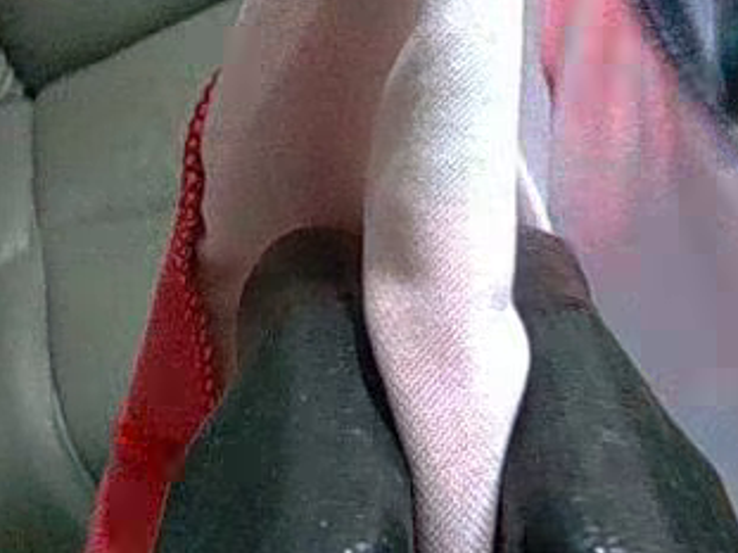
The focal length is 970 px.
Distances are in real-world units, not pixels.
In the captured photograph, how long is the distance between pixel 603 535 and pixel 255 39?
56 millimetres

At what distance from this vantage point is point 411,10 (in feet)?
0.234

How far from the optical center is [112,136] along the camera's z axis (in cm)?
82.9

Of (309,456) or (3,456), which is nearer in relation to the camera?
(309,456)

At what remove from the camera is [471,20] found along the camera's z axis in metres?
0.068

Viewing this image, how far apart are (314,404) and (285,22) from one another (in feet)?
0.132

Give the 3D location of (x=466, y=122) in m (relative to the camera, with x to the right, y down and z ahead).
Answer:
(0.007, -0.011, 0.067)

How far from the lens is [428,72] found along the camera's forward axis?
0.222 ft

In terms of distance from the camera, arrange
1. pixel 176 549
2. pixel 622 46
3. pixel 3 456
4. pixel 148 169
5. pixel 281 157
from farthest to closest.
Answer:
pixel 148 169, pixel 3 456, pixel 622 46, pixel 281 157, pixel 176 549

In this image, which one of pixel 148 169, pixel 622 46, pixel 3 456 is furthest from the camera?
pixel 148 169

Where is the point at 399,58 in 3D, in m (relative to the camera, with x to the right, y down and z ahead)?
(0.002, -0.016, 0.070)

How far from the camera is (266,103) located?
0.091 meters

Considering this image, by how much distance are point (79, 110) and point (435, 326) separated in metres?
0.871

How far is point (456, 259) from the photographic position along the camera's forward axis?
0.066 m

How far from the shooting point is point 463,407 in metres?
0.063

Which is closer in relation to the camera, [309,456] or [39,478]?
[309,456]

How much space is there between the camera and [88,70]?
92.7cm

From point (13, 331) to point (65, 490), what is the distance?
12.5 cm

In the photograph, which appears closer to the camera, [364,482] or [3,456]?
[364,482]

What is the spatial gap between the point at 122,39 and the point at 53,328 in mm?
366

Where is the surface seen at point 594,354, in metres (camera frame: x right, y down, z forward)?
(0.016, 0.005, 0.068)

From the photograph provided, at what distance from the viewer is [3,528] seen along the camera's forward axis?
0.635m

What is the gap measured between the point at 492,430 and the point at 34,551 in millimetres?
655
